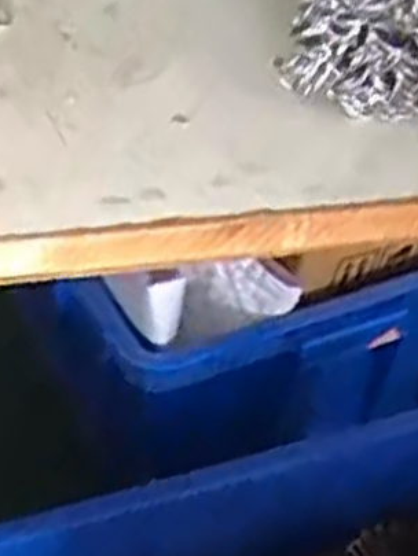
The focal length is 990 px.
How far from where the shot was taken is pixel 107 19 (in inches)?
12.66

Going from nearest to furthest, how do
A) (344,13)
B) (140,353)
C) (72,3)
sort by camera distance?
(344,13)
(72,3)
(140,353)

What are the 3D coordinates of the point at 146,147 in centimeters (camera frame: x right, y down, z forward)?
(-1.7, -3.5, 27.0)

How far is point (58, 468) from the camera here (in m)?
0.818

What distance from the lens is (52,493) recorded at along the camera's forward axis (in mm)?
820

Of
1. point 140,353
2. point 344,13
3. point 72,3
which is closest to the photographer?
point 344,13

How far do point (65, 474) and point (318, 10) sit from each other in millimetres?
618

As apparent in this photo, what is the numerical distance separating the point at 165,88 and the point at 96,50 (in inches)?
1.23

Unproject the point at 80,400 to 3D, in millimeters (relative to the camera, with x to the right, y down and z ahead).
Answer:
(-106, 101, 811)

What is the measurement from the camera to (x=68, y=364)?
806mm

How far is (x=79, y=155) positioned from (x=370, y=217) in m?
0.078

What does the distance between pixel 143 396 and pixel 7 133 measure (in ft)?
1.869

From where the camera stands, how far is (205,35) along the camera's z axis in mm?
318

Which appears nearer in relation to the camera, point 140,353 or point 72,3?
point 72,3

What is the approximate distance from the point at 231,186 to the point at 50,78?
7.0cm

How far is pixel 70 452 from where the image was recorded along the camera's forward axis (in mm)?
817

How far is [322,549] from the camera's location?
706 mm

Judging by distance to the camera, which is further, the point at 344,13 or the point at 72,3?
the point at 72,3

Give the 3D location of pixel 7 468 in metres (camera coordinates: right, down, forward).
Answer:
(-0.169, 0.160, 0.817)

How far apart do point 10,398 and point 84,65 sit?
550mm

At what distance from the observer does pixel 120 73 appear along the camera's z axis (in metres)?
0.296

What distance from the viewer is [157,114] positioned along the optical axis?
0.281 meters
